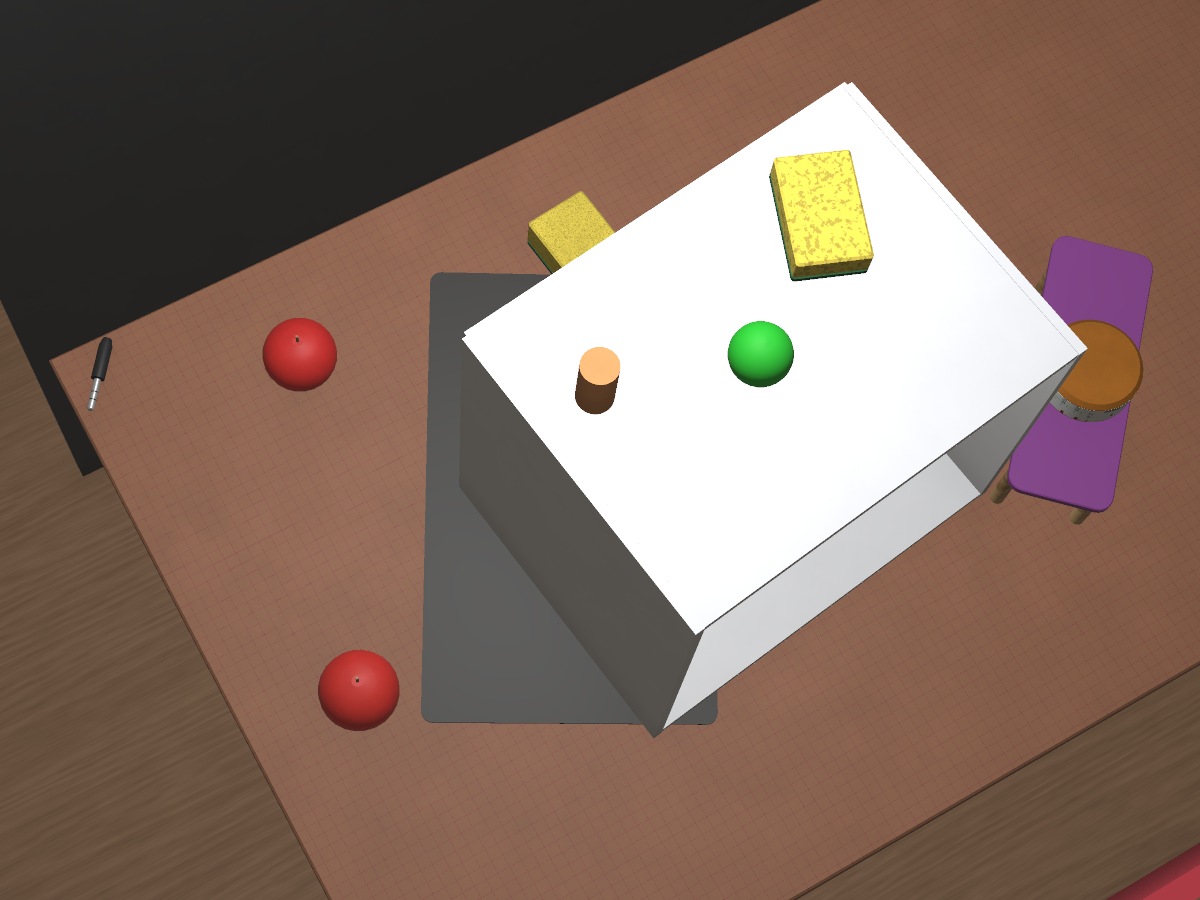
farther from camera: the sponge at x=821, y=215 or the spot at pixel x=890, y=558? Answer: spot at pixel x=890, y=558
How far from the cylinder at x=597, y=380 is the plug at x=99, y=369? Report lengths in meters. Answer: 0.58
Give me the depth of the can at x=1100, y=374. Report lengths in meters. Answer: 1.81
